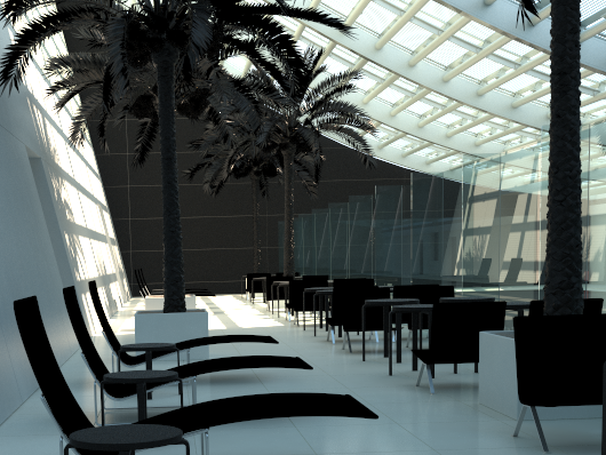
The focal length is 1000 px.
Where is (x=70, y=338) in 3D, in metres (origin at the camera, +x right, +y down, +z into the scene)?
(-3.48, 1.64, 14.64)

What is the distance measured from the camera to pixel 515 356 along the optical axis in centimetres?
814

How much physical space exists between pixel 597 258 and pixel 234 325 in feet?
34.9

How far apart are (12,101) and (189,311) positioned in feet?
14.4

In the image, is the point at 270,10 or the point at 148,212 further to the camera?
the point at 148,212

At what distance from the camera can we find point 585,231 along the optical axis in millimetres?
11137

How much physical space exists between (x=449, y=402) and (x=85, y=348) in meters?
3.33

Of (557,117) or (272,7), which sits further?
(272,7)

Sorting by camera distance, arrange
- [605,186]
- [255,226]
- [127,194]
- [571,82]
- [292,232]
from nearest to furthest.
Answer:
[571,82] < [605,186] < [292,232] < [255,226] < [127,194]

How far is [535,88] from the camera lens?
1016 inches

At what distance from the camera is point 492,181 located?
13961mm

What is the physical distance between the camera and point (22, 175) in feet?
46.6

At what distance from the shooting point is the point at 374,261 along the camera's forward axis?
2215 cm

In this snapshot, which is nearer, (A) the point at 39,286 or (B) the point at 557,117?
(B) the point at 557,117

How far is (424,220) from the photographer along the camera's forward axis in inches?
659

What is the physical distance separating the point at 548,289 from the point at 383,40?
17.8 metres

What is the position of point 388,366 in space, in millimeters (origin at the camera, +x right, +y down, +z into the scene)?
(1038, 1690, 12207)

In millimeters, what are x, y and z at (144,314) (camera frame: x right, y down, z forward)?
(-2126, 1161, 13312)

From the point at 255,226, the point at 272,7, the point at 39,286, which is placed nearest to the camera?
the point at 39,286

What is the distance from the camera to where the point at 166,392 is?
1006 cm

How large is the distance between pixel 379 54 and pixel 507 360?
19128 mm

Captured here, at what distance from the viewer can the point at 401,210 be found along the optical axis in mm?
19598

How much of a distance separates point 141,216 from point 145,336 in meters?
25.4
